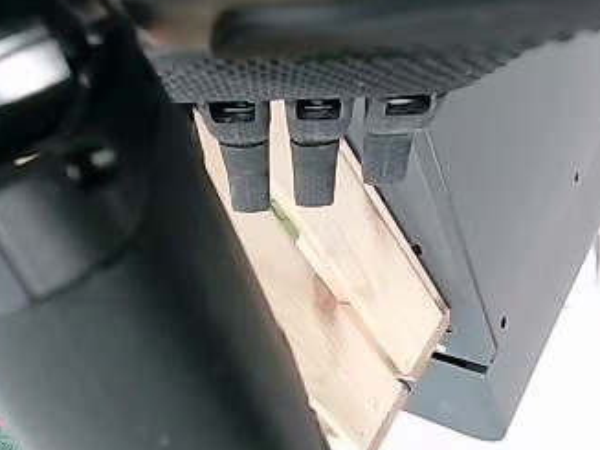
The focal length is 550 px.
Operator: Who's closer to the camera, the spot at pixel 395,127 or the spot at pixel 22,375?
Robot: the spot at pixel 22,375
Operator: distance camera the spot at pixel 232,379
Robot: 7.5 cm
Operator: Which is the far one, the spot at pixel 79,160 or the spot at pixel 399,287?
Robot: the spot at pixel 399,287
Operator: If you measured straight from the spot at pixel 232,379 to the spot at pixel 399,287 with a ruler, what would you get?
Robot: 36.0 cm
